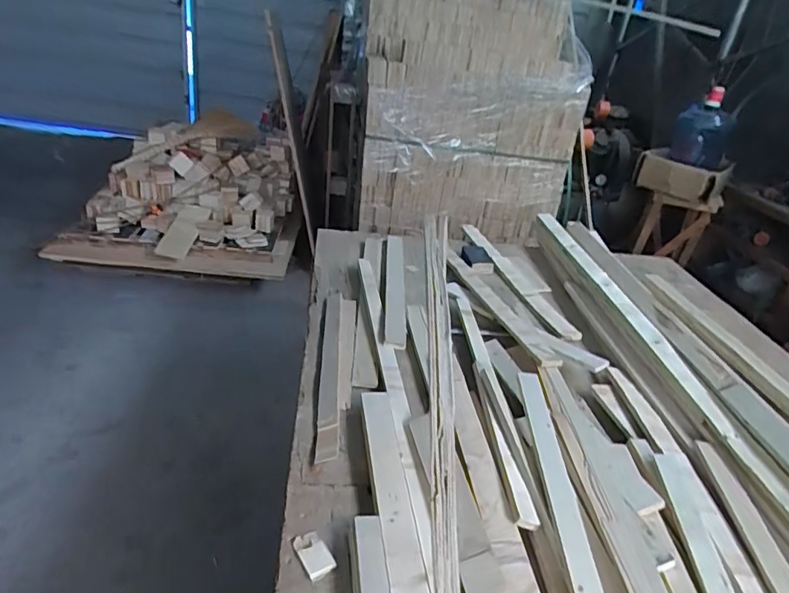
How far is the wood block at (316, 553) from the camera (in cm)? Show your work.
Edge pixels: (298, 535), (322, 578)
Actual size ≈ 6.6 cm
Apparent size = √((322 - 298)² + (578 - 535)²) = 49 px
Focal length ≈ 520 px
Depth = focal length × actual size / apparent size = 520 × 6.6 / 49 = 70.0 cm
